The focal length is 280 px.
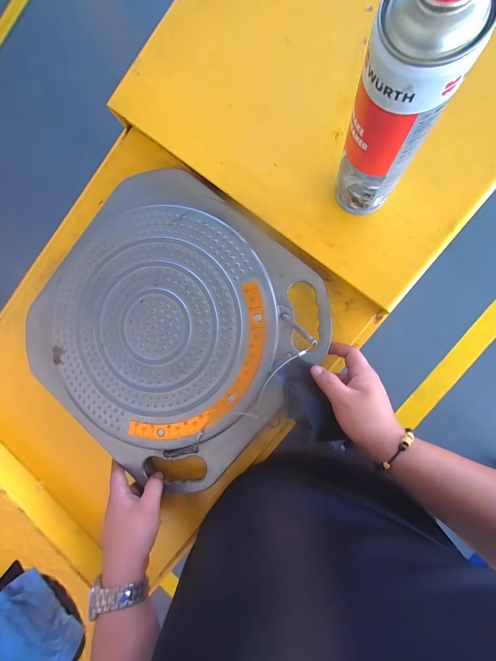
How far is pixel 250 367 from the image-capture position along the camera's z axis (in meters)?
0.365

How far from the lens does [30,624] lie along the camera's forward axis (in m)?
0.411

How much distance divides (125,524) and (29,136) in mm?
2193

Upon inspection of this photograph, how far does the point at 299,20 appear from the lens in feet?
1.169

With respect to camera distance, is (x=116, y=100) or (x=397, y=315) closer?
(x=116, y=100)

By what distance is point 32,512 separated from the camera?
0.434m

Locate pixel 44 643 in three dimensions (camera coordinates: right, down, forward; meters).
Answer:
(-0.290, 0.446, 0.400)

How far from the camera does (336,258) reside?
351mm

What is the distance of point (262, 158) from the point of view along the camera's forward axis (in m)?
0.368

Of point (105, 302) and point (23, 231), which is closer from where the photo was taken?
point (105, 302)

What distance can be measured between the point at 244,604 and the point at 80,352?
0.377 m

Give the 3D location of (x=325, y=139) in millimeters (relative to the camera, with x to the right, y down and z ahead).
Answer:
(97, -238, 350)

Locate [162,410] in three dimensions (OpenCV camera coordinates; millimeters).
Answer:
(-118, 110, 386)

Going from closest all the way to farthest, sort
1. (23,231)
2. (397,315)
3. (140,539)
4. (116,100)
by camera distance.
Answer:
(140,539)
(116,100)
(397,315)
(23,231)

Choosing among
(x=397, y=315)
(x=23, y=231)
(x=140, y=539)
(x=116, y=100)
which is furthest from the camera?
(x=23, y=231)

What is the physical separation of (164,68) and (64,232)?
0.924 feet

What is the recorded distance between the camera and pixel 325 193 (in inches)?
13.97

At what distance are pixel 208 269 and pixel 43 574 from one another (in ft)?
1.666

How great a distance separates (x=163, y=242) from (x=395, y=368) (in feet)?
4.451

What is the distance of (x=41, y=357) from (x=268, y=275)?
0.369 meters

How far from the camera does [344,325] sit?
400 millimetres

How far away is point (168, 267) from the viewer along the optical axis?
38.6 centimetres

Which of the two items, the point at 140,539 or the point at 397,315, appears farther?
the point at 397,315
